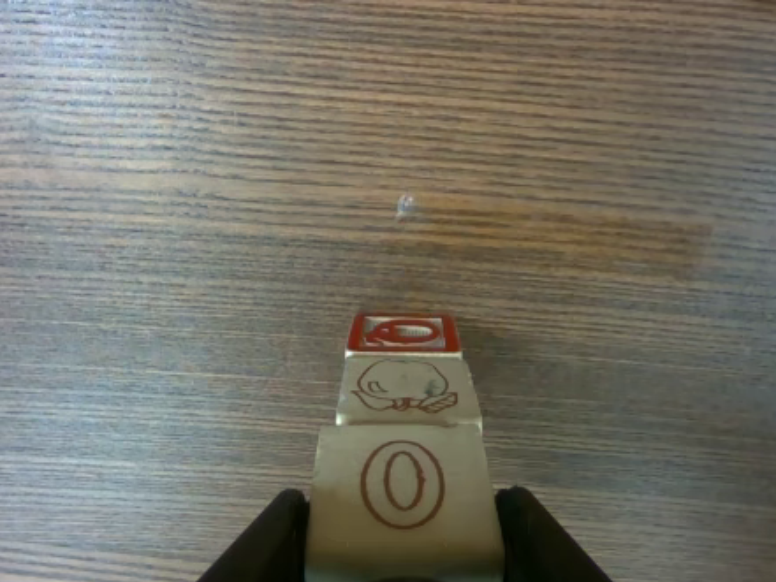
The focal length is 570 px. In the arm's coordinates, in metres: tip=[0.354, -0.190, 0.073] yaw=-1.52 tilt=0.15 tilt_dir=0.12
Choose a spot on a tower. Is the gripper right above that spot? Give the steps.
Tower: pixel (403, 391)
Spot straight below the gripper: (402, 519)
Error right in the picture ~ 0.000 m
Error up in the picture ~ 0.010 m
Picture right, in the arm's axes = (cos(yaw), sin(yaw)) = (cos(-1.52), sin(-1.52)) = (0.051, -0.999)
Picture up, in the arm's axes = (-sin(yaw), cos(yaw)) = (0.999, 0.051)
Move = error right * picture right + error up * picture up = 0.000 * (0.051, -0.999) + 0.010 * (0.999, 0.051) = (0.010, 0.001) m
New position = tip + move = (0.354, -0.190) + (0.010, 0.001) = (0.364, -0.189) m
Length of the move = sqrt(0.010**2 + 0.001**2) = 0.010 m
Lined up (within 0.02 m)? 0.010 < 0.02, so yes
